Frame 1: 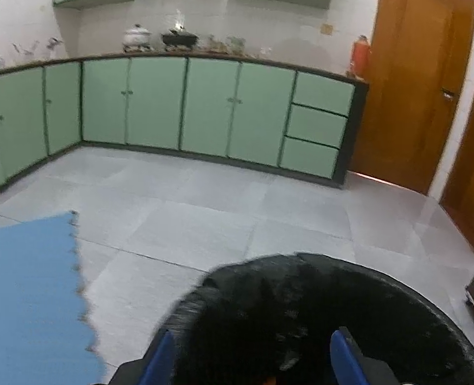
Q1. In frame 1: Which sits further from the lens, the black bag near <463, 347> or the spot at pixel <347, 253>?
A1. The farther one is the spot at pixel <347, 253>.

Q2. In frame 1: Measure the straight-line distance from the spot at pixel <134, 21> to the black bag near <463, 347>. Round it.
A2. Best guess: 10 feet.

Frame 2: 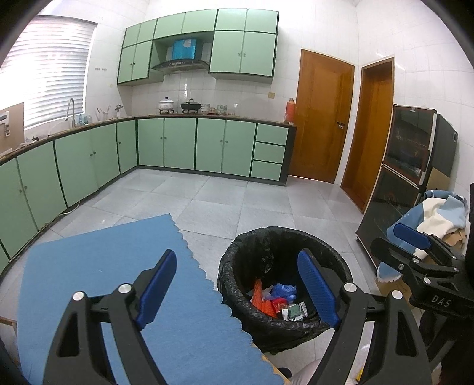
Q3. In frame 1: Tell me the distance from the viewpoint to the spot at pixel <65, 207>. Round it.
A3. I'd say 5 feet.

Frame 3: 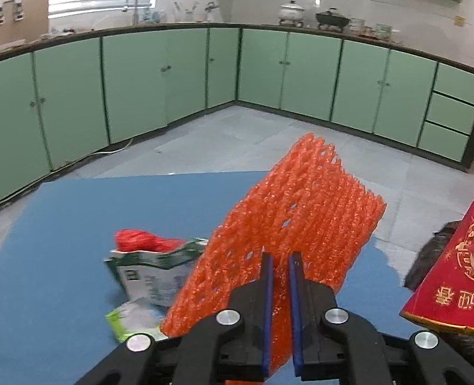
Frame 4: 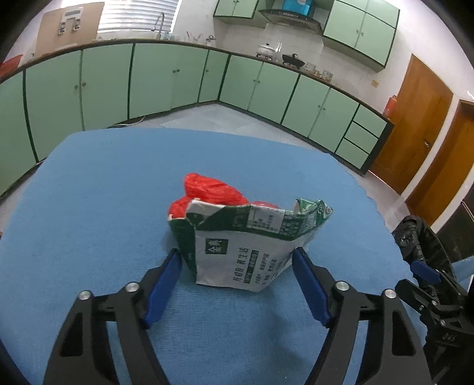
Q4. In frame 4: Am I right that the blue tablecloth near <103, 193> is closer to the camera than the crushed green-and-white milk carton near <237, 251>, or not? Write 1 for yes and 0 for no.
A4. 0

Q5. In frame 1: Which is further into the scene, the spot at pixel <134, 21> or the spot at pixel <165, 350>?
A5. My answer is the spot at pixel <134, 21>.

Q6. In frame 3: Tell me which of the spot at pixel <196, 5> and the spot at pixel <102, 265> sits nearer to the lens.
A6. The spot at pixel <102, 265>, by the look of it.

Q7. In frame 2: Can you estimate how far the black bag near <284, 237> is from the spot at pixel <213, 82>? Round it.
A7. It's about 8 feet.

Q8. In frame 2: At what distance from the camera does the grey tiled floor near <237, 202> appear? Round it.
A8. 6 feet, roughly.

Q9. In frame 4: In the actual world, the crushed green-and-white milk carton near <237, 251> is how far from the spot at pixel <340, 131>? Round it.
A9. approx 7 feet

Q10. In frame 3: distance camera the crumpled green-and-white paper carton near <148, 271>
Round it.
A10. 1 foot or so.

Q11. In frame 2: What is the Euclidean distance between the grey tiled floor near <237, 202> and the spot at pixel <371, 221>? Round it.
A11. roughly 4 feet

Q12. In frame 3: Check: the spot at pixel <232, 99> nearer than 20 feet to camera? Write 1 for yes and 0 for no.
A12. 1

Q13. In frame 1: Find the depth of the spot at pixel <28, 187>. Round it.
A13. About 5 feet from the camera.

